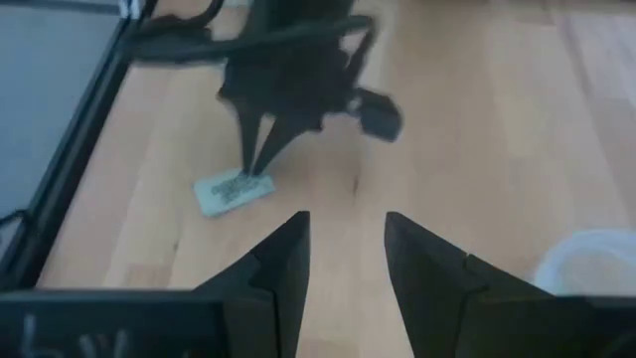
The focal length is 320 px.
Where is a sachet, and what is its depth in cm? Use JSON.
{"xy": [234, 191], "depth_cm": 27.1}
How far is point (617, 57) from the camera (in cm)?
36.3
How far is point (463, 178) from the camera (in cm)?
28.5
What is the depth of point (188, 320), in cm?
3.4
